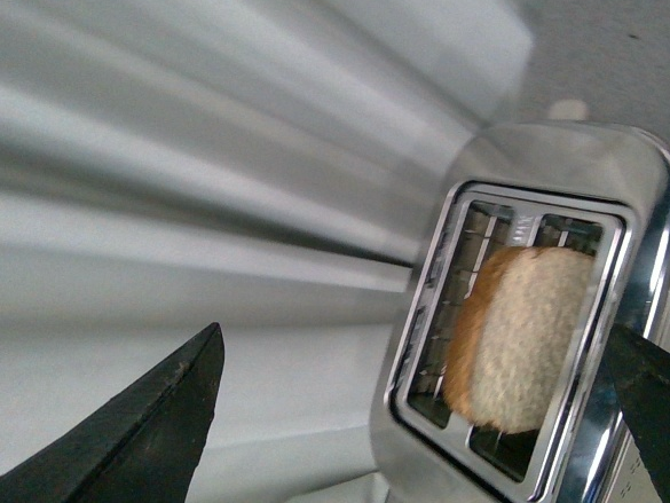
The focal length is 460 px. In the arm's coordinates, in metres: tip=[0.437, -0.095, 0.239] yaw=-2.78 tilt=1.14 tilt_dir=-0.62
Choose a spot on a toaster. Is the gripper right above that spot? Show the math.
Toaster: pixel (607, 193)
Going straight down, the gripper lands at: (662, 364)
Error right in the picture ≈ -0.010 m
Error up in the picture ≈ 0.083 m
Picture right, in the arm's axes = (cos(yaw), sin(yaw)) = (cos(-2.78), sin(-2.78)) = (-0.935, -0.354)
Picture up, in the arm's axes = (-sin(yaw), cos(yaw)) = (0.354, -0.935)
Move = error right · picture right + error up · picture up = -0.010 · (-0.935, -0.354) + 0.083 · (0.354, -0.935) = (0.039, -0.074) m
Goal = tip + move = (0.437, -0.095) + (0.039, -0.074) = (0.476, -0.169) m
Length of the move = √(0.039² + (-0.074)²) = 0.084 m
Lined up (within 0.02 m)? 0.084 ≥ 0.02, so no
